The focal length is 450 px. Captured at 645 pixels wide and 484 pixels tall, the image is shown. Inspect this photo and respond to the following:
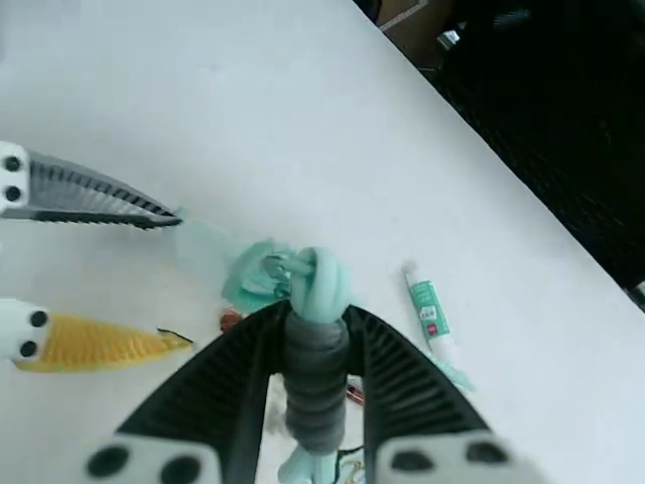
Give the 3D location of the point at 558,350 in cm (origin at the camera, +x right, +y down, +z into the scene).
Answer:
(21.9, 10.4, 44.0)

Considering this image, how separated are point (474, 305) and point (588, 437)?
155 mm

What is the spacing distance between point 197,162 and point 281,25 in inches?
7.64

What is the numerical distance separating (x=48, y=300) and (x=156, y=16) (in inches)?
11.22

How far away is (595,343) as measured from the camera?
458mm

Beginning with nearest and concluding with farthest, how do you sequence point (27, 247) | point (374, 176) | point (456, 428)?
point (456, 428) < point (27, 247) < point (374, 176)

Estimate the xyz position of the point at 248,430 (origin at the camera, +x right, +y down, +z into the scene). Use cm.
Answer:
(-1.6, 3.7, 9.0)

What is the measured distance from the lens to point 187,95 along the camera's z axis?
41.7cm

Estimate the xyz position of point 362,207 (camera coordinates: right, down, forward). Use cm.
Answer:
(2.9, -3.3, 43.2)

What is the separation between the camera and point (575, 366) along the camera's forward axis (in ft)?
1.444

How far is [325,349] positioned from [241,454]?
0.039 meters

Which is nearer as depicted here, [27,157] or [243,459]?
[243,459]

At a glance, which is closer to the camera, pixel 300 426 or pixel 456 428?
pixel 456 428

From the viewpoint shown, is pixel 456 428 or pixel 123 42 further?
pixel 123 42

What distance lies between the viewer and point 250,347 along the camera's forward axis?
0.362ft

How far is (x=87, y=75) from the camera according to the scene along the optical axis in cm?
39.2

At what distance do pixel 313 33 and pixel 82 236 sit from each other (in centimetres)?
31.6

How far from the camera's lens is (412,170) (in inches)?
18.38

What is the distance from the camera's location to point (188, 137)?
0.401m

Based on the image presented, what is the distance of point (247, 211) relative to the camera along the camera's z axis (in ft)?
1.289

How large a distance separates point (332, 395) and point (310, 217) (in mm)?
293

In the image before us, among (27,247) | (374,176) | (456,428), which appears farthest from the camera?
(374,176)

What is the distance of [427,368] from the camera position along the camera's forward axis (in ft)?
0.335
